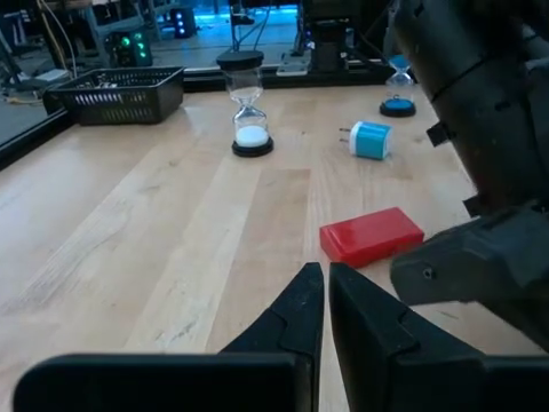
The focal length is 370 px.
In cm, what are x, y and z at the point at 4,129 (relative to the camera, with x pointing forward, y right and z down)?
(308.7, -220.9, -62.2)

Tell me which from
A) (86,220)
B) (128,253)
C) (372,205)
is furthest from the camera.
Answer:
(86,220)

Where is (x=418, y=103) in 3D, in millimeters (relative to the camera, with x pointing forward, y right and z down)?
(491, 193, -138)

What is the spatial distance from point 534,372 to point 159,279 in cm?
23.9

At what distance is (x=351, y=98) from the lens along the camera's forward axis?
528 mm

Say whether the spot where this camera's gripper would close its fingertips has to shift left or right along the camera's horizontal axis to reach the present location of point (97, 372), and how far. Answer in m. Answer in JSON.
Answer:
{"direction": "left", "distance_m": 0.031}

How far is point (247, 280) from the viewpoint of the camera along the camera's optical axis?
23.9 cm

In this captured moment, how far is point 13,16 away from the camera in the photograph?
3.687 meters

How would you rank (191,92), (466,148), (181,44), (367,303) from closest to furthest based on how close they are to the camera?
(367,303), (466,148), (191,92), (181,44)

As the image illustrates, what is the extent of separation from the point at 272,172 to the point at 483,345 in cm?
23.4

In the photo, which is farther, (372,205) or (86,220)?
(86,220)

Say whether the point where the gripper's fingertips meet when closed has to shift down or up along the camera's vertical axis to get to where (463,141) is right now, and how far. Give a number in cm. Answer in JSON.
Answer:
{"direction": "up", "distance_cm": 5.0}

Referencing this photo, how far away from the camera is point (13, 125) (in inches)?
125.28

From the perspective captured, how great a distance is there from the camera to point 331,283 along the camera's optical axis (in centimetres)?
9.7

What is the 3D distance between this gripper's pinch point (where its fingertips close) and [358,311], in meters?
0.035

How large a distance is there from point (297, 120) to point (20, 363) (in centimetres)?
37.2

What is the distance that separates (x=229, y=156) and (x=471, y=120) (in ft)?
0.916

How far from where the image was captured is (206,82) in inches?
24.27

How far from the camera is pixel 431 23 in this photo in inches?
6.28

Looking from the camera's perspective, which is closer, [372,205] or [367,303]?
[367,303]

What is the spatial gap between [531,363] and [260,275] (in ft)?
0.699

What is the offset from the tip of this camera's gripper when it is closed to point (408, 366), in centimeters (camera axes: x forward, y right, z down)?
(-5.6, 0.5, 0.3)

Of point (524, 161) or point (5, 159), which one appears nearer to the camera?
point (524, 161)

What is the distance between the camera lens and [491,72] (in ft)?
0.493

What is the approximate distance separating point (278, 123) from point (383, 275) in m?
0.293

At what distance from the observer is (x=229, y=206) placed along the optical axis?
317mm

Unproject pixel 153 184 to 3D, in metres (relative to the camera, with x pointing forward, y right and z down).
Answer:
(0.362, -0.116, -0.020)
